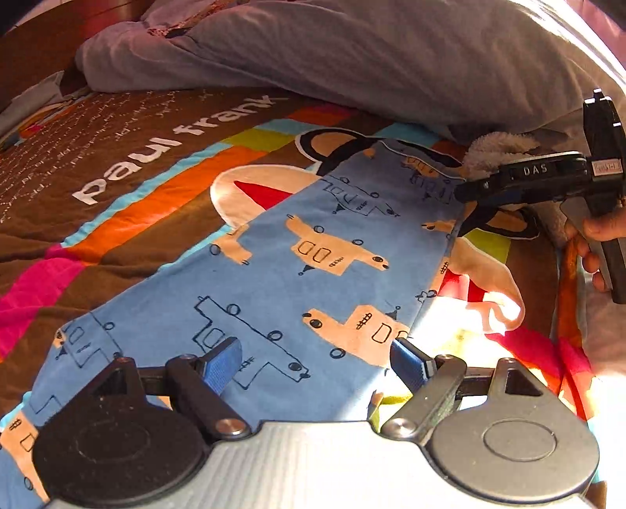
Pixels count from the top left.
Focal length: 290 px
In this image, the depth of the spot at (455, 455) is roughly 4.8 cm.
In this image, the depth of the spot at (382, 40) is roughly 30.8 cm.
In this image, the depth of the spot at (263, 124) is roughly 41.5 cm.
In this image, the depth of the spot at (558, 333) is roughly 18.1 cm.
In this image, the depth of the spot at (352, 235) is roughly 26.1 cm.
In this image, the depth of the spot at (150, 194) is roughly 29.6 cm.
